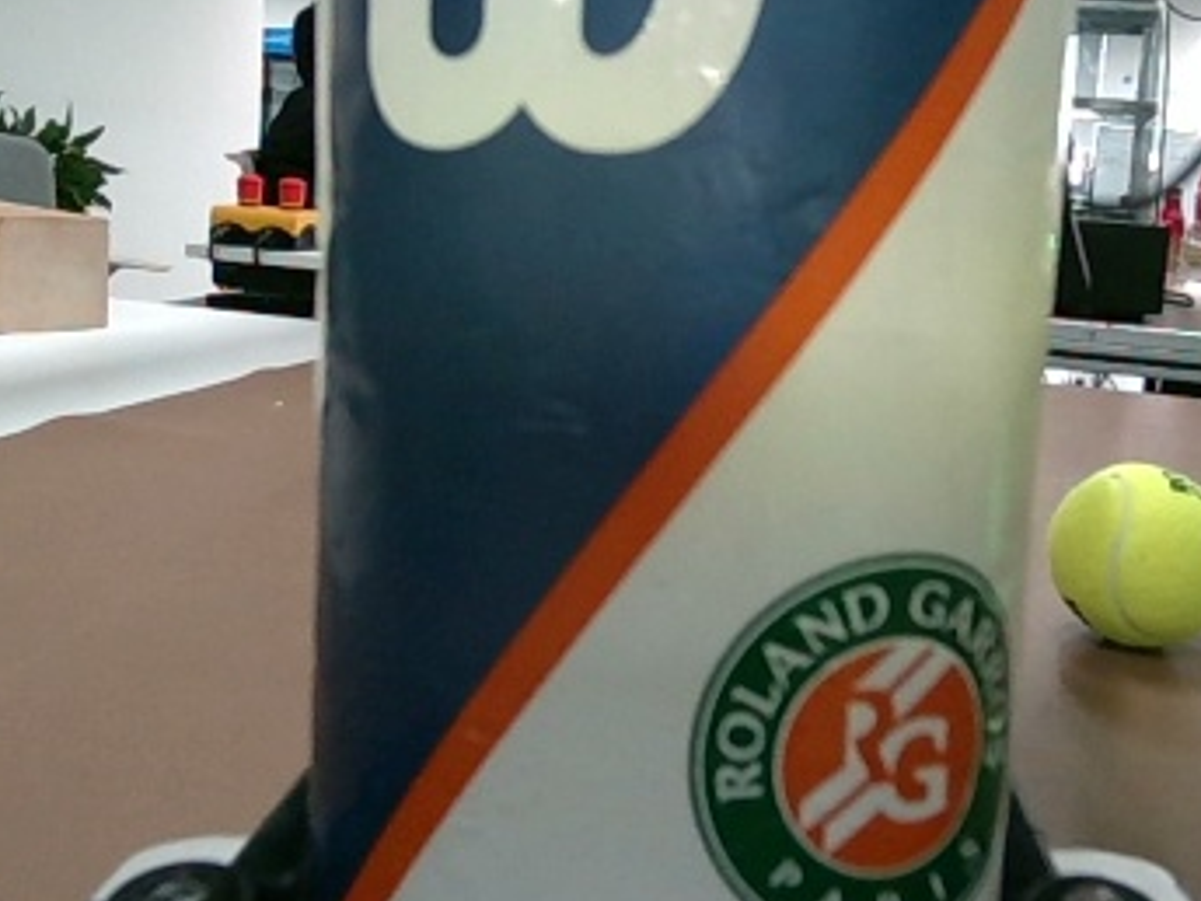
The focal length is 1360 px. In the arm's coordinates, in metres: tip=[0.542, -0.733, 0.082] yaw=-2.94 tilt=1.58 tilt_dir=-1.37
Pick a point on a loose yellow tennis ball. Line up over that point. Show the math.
Loose yellow tennis ball: at (1139, 553)
Going straight down, the gripper lands: below the picture
Gap right in the picture ~ 0.147 m
Gap up in the picture ~ 0.305 m
Picture right, in the arm's axes = (cos(yaw), sin(yaw)) = (cos(-2.94), sin(-2.94)) = (-0.980, -0.200)
Picture up, in the arm's axes = (-sin(yaw), cos(yaw)) = (0.200, -0.980)
Move = gap right * picture right + gap up * picture up = 0.147 * (-0.980, -0.200) + 0.305 * (0.200, -0.980) = (-0.083, -0.328) m
Goal = tip + move = (0.542, -0.733) + (-0.083, -0.328) = (0.459, -1.061) m
Distance to move = sqrt((-0.083)**2 + (-0.328)**2) = 0.338 m
Lined up already (within 0.02 m)? 0.338 >= 0.02, so no
